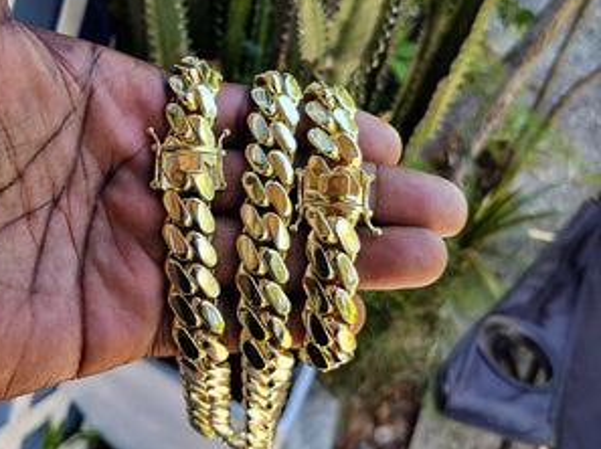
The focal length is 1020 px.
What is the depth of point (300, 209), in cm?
28.8
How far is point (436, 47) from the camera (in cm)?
36.7
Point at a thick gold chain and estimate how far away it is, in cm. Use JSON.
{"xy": [260, 243], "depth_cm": 28.3}
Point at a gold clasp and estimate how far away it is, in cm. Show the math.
Location: (189, 164)
Edges: (156, 158), (223, 172)
Size in pixels = √((223 - 156)² + (172 - 158)²) = 68 px
Physical size ≈ 1.9 cm
Depth = focal length × physical size / size in pixels = 1020 × 1.9 / 68 = 28.5 cm
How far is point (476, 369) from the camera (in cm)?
41.2
